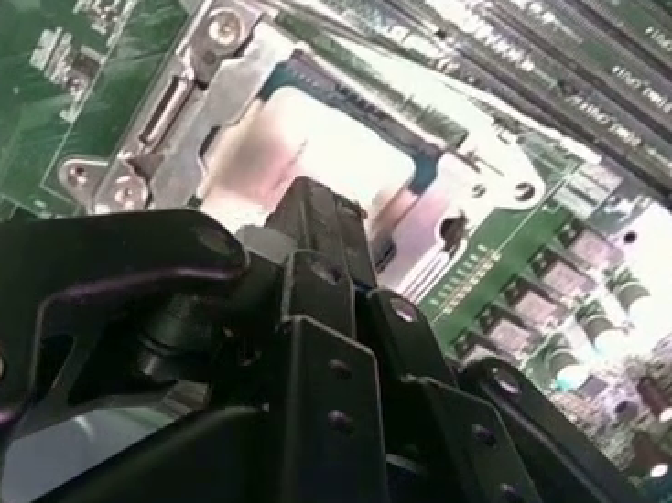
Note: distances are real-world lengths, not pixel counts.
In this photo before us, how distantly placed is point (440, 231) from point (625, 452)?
0.105 m

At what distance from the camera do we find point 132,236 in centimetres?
10.0

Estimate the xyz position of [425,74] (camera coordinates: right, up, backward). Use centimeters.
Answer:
(2.0, 4.0, -16.7)

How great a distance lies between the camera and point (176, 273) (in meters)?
0.099

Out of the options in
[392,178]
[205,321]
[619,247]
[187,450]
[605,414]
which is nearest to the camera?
[187,450]

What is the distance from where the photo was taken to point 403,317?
4.95 inches

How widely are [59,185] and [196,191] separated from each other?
0.037 metres

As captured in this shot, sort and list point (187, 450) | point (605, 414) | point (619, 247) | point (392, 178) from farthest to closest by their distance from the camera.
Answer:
point (605, 414)
point (619, 247)
point (392, 178)
point (187, 450)

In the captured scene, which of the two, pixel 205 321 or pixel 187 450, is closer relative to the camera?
pixel 187 450

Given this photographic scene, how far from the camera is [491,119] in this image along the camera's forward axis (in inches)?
6.84

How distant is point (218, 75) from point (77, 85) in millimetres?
35

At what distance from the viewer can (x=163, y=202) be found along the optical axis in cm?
17.3

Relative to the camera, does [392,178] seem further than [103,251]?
Yes

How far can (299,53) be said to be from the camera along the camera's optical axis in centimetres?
16.0

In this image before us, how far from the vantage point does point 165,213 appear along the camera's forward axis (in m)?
0.109

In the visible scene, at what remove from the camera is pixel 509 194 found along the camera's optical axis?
0.184 meters

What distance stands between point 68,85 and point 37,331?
0.345 feet

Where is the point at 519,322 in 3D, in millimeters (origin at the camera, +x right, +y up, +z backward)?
(49, -19, -199)

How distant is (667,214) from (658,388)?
55 mm

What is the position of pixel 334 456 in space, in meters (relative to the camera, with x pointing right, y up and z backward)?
(0.000, -0.022, -0.077)

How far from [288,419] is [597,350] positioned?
5.68 inches

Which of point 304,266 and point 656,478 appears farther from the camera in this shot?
point 656,478

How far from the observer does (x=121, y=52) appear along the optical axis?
16.2 cm
